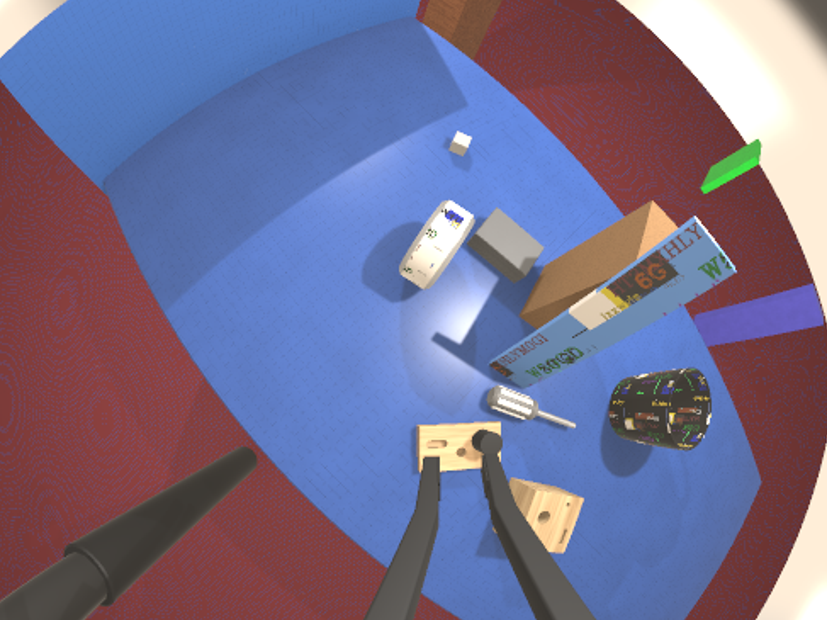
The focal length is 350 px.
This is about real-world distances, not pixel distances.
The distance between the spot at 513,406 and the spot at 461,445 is 0.065 metres.
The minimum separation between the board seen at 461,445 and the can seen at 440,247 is 0.130 metres.
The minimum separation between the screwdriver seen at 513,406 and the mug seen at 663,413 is 0.063 metres.
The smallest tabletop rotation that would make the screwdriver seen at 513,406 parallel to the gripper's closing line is 22 deg.
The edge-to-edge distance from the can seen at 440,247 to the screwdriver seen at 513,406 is 0.119 metres.
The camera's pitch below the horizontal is 74 deg.
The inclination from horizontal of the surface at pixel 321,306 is 0 deg.
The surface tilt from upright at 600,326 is 19 deg.
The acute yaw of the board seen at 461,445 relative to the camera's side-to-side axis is 0 deg.
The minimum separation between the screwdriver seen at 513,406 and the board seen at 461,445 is 0.010 metres.
